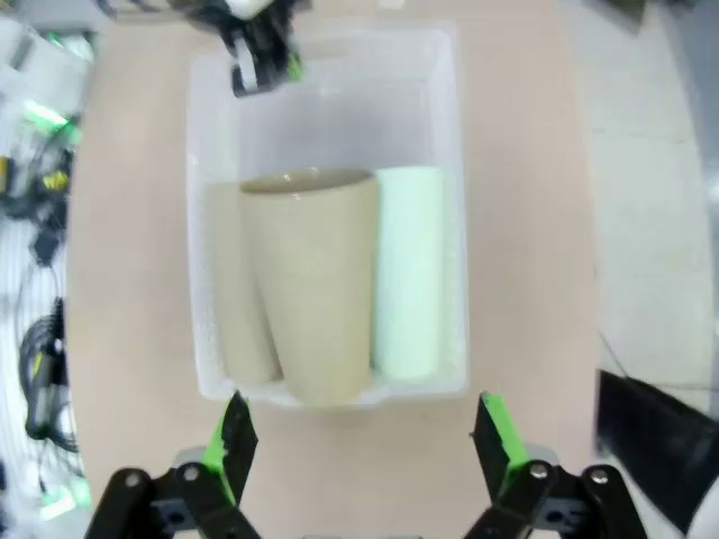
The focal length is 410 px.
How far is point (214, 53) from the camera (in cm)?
38.8
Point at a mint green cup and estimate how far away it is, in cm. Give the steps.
Pixel: (407, 286)
Edges: (410, 167), (410, 382)
Size in pixels = 382 - 167 = 215 px
True size: about 15.9 cm
Distance = focal length * true size / size in pixels = 410 * 15.9 / 215 = 30.3 cm
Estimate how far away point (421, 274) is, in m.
0.29
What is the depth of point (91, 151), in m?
0.40
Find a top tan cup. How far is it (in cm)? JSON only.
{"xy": [316, 282], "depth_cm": 24.2}
